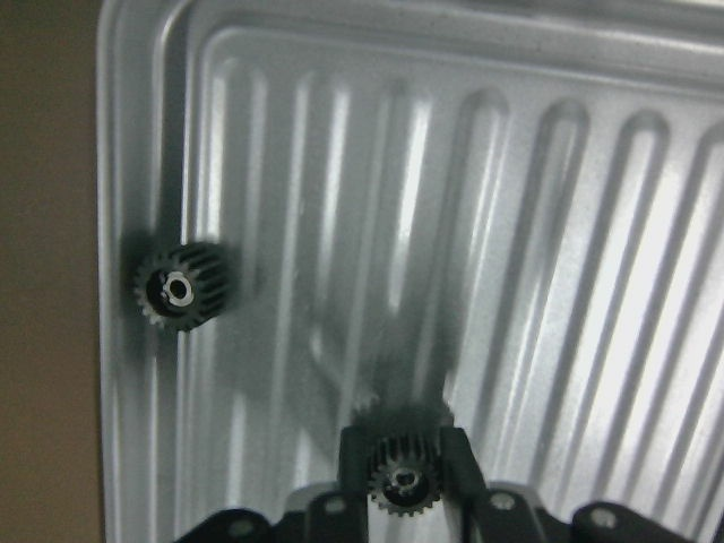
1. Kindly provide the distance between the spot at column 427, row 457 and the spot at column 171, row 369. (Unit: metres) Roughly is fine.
They're about 0.08 metres apart.
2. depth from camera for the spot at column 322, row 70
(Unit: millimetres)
Approximately 129 millimetres.
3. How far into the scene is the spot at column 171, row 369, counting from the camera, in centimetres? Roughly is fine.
Roughly 15 centimetres.
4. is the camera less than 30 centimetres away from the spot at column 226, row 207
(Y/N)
Y
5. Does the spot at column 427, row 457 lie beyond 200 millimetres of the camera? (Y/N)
N
